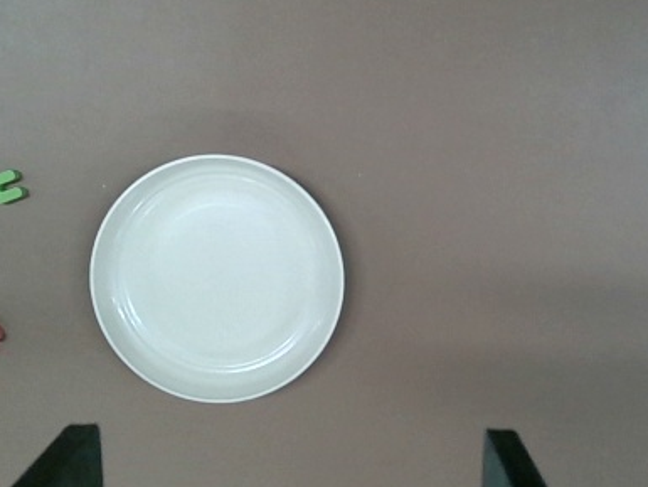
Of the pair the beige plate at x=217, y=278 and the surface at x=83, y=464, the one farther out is the beige plate at x=217, y=278.
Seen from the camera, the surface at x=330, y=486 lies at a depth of 567 mm.
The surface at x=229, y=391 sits 541 mm from the camera.
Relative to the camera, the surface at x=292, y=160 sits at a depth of 524 mm.
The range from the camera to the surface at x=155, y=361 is 541 mm.
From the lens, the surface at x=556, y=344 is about 545 mm away.
